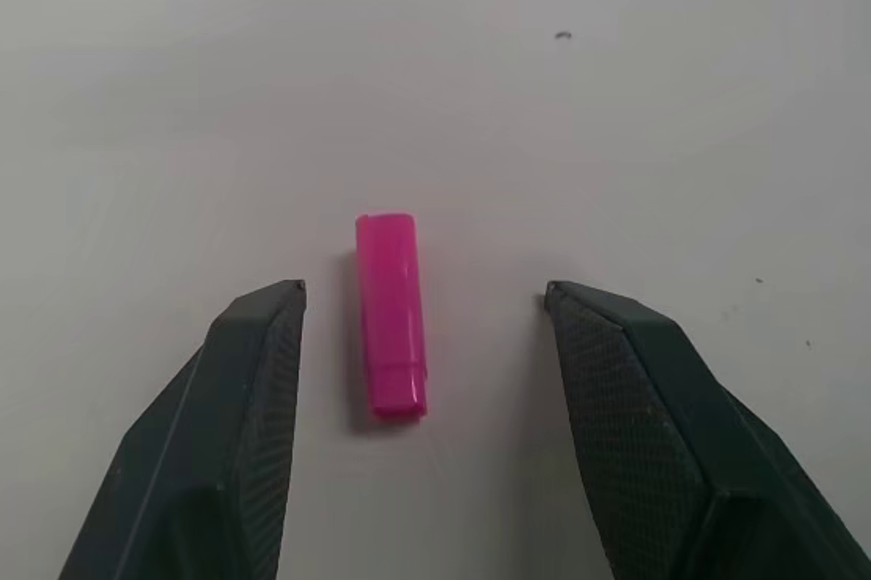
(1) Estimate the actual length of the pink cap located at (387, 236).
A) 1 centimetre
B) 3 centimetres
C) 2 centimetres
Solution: B)
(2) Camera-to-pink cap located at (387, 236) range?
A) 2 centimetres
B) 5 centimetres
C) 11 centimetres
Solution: C)
